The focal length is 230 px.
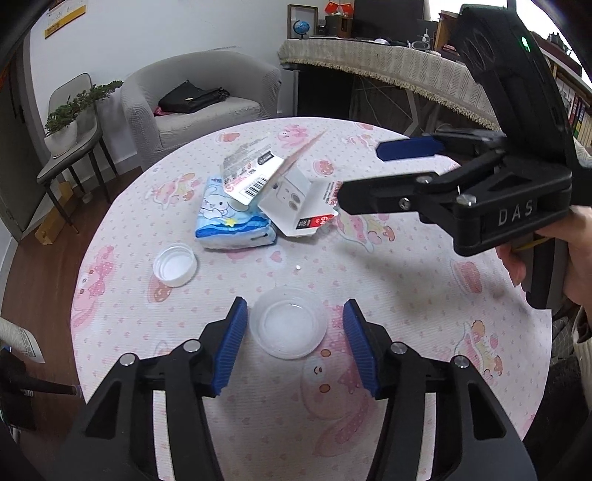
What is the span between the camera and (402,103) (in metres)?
1.05

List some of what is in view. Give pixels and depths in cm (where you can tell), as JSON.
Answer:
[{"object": "blue tissue pack", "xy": [234, 219], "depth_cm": 15.5}, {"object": "long cloth-covered desk", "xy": [389, 70], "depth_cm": 67.4}, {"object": "clear plastic lid", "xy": [289, 322]}, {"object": "white bottle cap", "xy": [174, 264], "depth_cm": 14.2}, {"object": "torn white cardboard package", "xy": [293, 196], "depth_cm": 17.7}, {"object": "round pink-patterned table", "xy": [406, 295], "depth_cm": 13.3}]

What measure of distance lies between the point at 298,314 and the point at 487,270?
17.0cm

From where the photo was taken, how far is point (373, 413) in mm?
88

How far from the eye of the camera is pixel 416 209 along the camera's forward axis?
86 mm

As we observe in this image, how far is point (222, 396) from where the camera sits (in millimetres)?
93

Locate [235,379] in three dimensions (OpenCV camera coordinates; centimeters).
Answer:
(-3.0, 6.9, 10.0)

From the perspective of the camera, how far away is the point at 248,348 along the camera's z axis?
11.2 centimetres

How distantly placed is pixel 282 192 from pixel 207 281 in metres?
0.09

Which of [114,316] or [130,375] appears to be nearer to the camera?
[130,375]

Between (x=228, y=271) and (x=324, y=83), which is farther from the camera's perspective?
(x=324, y=83)

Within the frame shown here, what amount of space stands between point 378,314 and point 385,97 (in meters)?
1.51

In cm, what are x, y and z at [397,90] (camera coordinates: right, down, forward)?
(62.0, -93.0, 102.9)

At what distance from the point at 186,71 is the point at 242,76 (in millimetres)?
398

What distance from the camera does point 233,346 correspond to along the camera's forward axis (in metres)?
0.09

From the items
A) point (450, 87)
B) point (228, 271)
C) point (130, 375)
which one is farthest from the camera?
point (450, 87)

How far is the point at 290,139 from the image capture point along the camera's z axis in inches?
10.65

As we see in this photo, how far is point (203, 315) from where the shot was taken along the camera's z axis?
0.401 ft
